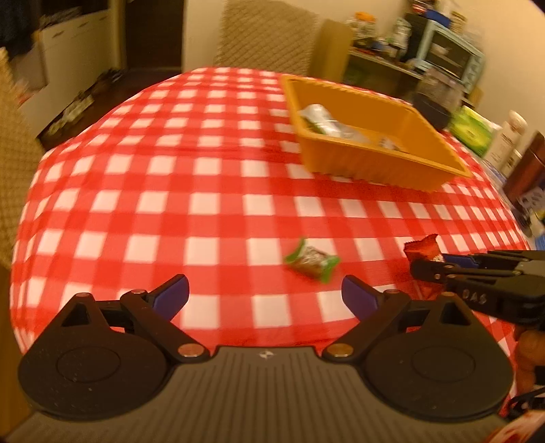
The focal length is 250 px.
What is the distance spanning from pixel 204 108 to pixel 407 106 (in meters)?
0.380

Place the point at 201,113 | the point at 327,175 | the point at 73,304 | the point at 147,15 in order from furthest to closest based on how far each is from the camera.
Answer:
the point at 147,15 → the point at 201,113 → the point at 327,175 → the point at 73,304

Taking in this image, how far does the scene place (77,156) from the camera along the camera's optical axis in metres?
0.265

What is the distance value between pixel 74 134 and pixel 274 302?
2.174 m

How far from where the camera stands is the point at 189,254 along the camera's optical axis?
21.2 centimetres

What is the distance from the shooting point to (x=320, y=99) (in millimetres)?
397

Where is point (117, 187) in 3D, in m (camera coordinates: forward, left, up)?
(0.246, 0.163, 0.030)

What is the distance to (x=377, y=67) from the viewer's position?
1.211 m

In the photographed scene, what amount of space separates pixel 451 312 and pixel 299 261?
14.7cm

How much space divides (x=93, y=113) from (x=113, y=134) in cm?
209.7

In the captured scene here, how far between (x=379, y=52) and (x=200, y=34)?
92.5 cm

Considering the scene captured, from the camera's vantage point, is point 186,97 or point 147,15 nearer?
point 186,97

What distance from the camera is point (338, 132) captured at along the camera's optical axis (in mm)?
311

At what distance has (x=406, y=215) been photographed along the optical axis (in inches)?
11.39

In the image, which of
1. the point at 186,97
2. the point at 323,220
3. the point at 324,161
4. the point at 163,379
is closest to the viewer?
the point at 163,379

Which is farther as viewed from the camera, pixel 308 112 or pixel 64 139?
pixel 64 139

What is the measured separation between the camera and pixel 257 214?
9.95 inches

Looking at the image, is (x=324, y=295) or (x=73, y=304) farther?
(x=324, y=295)

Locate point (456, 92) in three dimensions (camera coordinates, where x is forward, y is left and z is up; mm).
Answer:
(449, -482, 310)

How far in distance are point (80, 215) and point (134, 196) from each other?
0.065 m

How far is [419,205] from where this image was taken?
0.308 m

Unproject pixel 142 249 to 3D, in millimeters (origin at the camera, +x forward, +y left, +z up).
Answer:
(205, 109, -31)

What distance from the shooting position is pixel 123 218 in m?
0.223
